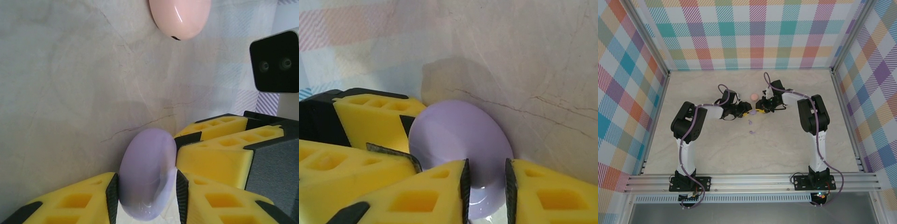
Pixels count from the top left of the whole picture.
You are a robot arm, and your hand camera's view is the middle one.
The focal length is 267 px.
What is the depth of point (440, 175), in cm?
7.9
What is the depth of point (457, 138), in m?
0.100
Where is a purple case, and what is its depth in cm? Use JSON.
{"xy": [458, 136], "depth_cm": 10.0}
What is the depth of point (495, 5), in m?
0.089
